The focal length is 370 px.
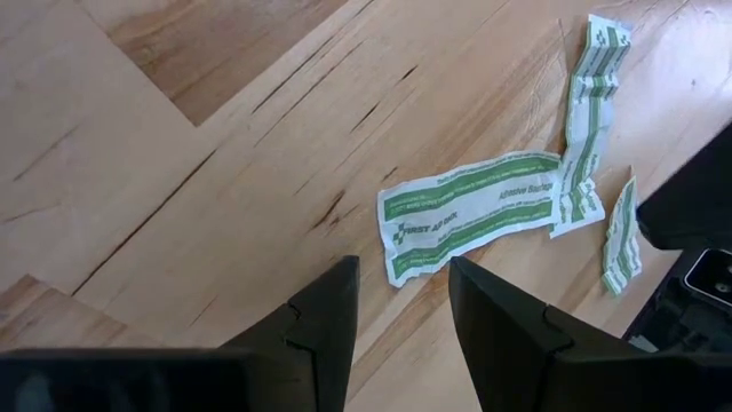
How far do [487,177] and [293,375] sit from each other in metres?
0.090

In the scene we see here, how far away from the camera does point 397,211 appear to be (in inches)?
4.09

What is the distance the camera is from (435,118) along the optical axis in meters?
0.099

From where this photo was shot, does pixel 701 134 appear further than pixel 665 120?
Yes

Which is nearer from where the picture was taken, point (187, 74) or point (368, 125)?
point (187, 74)

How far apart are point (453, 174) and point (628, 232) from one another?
14.6cm

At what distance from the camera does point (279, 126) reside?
0.078m

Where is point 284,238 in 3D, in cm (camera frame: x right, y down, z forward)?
(-2.0, 0.7, 8.9)

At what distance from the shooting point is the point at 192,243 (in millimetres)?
78

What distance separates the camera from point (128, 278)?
0.242ft

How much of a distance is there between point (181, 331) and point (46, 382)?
0.053 meters

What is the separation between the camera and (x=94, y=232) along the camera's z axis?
0.068 m

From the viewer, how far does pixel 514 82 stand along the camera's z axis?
110mm

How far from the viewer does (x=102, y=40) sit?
58 millimetres

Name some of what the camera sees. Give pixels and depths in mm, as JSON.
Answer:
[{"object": "long strip", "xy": [589, 109], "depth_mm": 136}, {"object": "short strip", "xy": [620, 239], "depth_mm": 195}]

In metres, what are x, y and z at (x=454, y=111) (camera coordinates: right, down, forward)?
(0.024, -0.027, 0.102)

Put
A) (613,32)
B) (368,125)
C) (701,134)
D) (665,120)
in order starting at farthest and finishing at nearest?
(701,134)
(665,120)
(613,32)
(368,125)

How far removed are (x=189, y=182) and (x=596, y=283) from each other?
20.8 cm
